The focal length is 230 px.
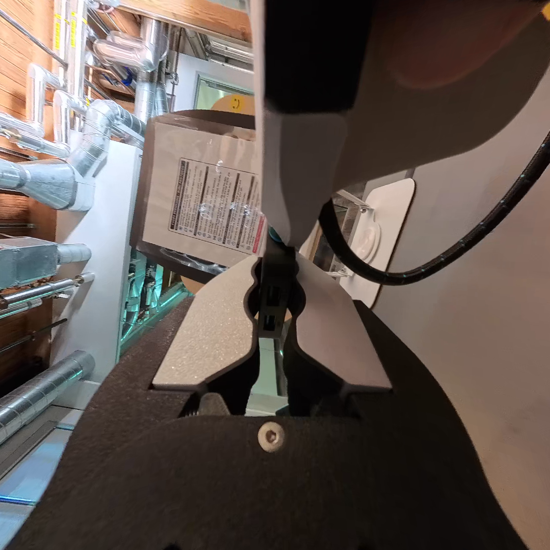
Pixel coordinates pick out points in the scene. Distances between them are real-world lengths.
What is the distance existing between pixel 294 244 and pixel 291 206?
0.025 meters

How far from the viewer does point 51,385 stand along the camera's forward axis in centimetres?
238.5

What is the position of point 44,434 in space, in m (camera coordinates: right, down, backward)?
(-2.540, 1.756, -2.547)

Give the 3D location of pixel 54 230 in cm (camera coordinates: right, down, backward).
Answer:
(-248.3, -50.4, -259.6)

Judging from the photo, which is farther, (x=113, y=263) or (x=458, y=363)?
(x=113, y=263)

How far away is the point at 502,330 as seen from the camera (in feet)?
0.612

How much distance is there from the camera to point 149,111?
113.56 inches

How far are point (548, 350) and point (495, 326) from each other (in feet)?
0.121

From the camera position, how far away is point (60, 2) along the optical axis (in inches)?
79.17

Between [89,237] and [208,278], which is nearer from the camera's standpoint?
[208,278]

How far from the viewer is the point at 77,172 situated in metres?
2.230

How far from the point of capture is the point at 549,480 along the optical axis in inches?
5.59

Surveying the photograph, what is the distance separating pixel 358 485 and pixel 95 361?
383.3 cm

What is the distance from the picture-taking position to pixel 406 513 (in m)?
0.040

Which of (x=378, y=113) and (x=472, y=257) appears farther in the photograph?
(x=472, y=257)

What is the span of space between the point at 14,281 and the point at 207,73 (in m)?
3.606

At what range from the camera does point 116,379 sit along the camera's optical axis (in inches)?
2.51

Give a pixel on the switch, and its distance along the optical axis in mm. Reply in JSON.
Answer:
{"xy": [273, 294], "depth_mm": 101}
